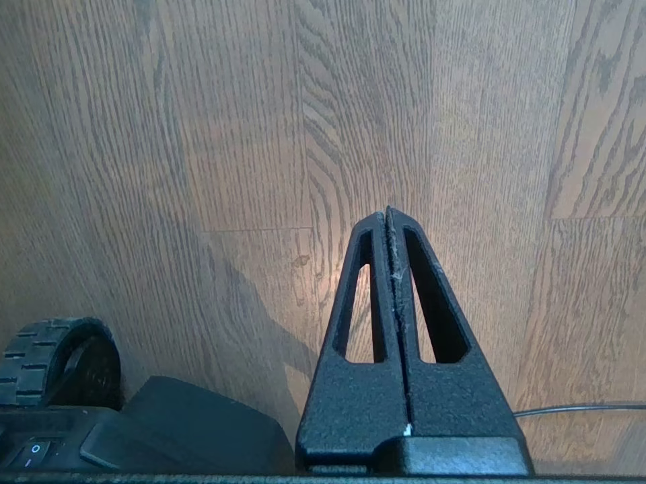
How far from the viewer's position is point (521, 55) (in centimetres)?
38.9

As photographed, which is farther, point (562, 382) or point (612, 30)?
point (562, 382)

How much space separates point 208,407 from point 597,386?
49.2 centimetres

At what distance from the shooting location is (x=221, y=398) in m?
0.549

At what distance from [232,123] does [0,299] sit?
36.3 cm

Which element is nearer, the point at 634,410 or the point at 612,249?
the point at 612,249

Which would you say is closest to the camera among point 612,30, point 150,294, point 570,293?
point 612,30

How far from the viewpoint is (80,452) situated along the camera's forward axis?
33.5 cm

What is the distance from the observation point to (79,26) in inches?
16.14

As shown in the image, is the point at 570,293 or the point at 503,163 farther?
the point at 570,293

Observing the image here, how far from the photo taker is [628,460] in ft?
1.906

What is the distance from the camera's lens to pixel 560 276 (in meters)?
0.473

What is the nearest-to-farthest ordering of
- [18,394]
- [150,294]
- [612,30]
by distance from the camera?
[612,30] < [18,394] < [150,294]

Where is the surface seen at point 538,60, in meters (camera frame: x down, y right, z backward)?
(-0.169, 0.201, -0.389)

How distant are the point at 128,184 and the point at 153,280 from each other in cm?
11.5

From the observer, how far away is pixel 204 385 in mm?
574

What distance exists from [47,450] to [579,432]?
61.2cm

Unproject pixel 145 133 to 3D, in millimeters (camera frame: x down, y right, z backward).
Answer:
(-109, -178, -446)

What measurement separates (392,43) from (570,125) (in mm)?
193

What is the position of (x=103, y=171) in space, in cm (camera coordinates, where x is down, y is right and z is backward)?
(-7.4, -22.8, -46.5)

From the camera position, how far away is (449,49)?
0.392 metres

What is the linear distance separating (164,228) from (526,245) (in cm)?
39.9

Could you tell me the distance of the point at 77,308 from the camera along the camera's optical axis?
0.538 metres
